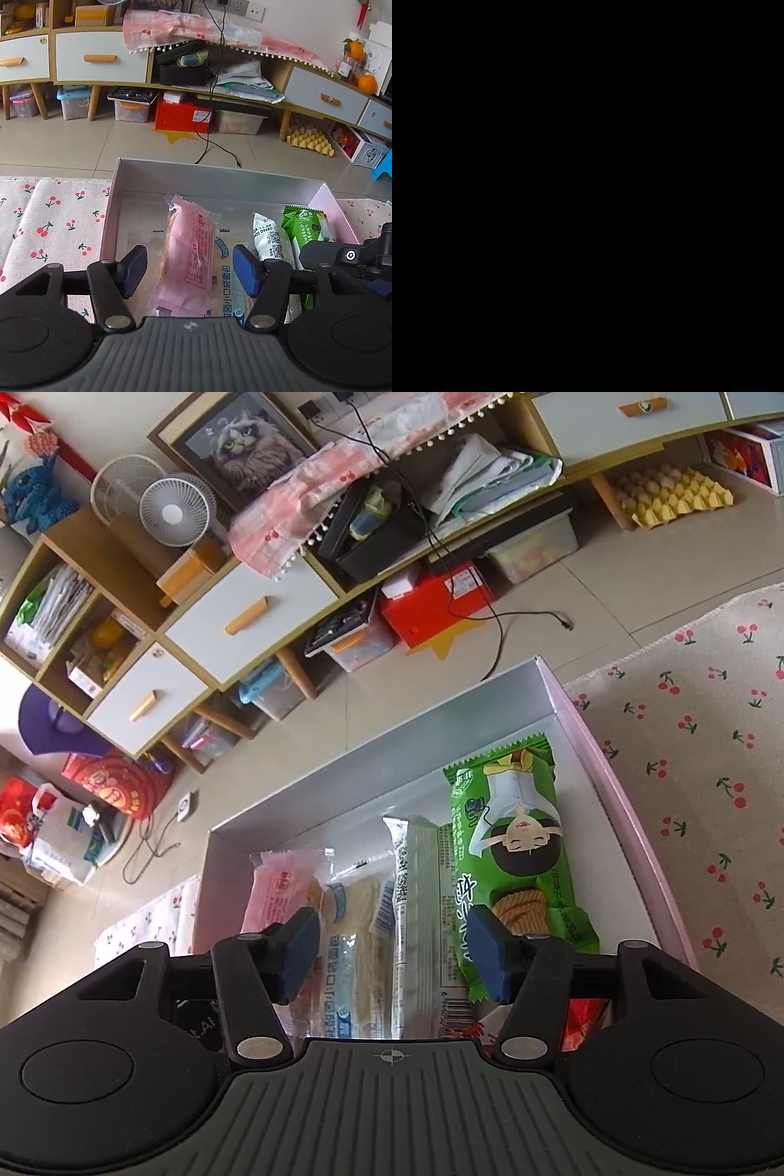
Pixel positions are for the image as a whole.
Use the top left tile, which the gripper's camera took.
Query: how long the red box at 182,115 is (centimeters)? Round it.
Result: 22cm
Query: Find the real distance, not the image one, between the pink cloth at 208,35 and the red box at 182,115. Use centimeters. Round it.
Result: 34cm
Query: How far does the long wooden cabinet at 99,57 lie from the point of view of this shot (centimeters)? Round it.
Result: 73cm
